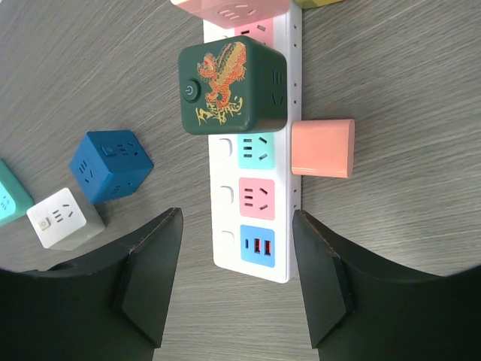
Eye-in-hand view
Not the length, the width: how wide is the dark green plug?
approximately 0.072 m
Which is closest to the camera between the power strip and the dark green plug?
the dark green plug
